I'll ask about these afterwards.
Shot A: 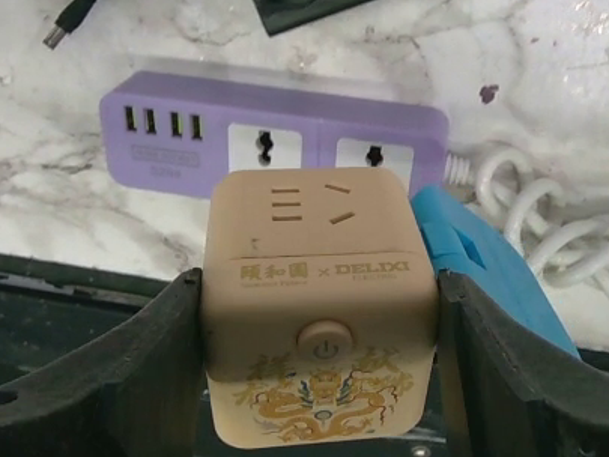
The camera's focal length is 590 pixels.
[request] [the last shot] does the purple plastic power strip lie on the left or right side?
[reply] left
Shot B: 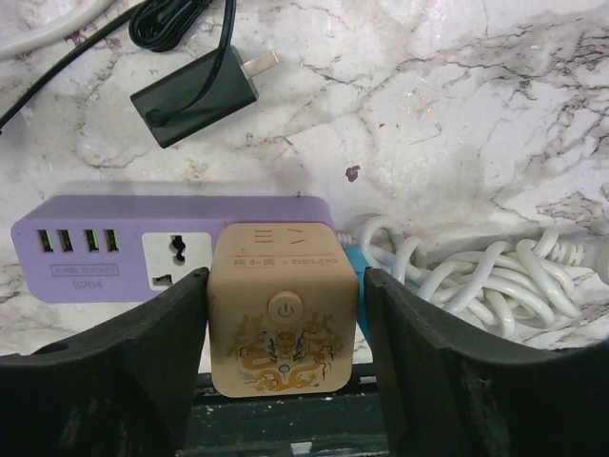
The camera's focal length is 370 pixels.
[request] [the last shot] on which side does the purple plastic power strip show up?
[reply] left
